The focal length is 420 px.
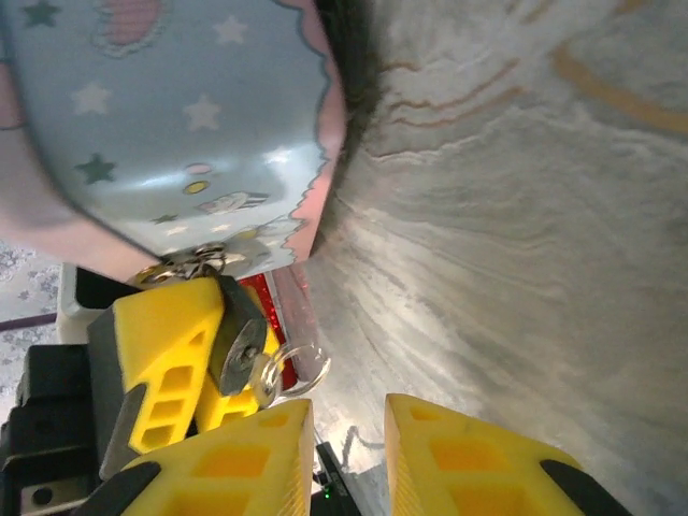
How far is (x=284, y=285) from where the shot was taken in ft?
1.291

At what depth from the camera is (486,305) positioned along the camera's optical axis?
0.263ft

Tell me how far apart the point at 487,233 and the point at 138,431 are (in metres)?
0.129

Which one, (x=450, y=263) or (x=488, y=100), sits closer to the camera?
(x=488, y=100)

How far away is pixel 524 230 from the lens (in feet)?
0.212

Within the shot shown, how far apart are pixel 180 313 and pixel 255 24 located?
9.1cm

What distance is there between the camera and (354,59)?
4.18 inches

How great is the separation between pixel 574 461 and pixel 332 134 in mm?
78

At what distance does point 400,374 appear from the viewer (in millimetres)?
142

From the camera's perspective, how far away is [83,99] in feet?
0.260

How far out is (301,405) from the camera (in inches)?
3.35

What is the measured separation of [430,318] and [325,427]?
0.357 metres

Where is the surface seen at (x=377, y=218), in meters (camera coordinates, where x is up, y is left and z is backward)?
(0.012, -0.009, -0.122)

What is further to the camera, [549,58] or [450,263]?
[450,263]

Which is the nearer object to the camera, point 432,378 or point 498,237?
point 498,237

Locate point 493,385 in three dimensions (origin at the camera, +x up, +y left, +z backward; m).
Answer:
(-0.026, -0.030, -0.086)

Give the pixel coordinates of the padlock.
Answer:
(244, 342)

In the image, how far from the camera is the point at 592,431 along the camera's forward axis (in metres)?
0.062
